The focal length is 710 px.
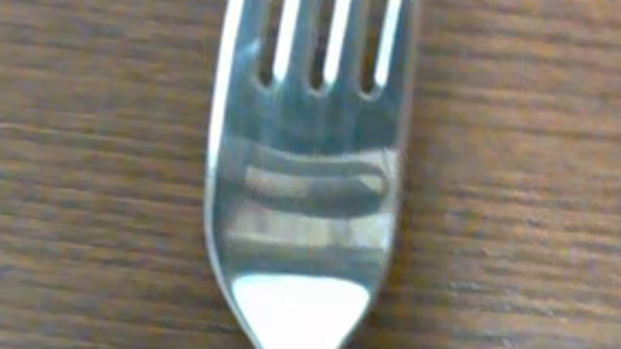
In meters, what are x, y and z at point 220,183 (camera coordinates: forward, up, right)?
(0.095, -0.001, -0.012)

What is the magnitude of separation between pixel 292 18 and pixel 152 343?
0.160 feet

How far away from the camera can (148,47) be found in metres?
0.098

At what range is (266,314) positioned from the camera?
0.309 ft

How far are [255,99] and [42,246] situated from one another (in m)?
0.036

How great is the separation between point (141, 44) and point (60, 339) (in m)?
0.042

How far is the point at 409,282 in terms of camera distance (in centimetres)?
10.3

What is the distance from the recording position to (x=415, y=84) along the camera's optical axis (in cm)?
10.4

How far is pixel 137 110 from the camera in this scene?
9.7 cm

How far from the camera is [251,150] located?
0.315ft

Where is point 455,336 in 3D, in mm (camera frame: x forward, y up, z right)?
(103, -23, 20)

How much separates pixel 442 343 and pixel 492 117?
3.2cm

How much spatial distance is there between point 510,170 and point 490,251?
1.2 centimetres

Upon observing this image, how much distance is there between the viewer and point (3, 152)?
94mm

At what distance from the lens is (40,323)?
94mm

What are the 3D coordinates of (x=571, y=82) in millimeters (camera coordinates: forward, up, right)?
(107, 13, 36)

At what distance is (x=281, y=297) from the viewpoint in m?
0.095

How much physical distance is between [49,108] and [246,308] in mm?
39
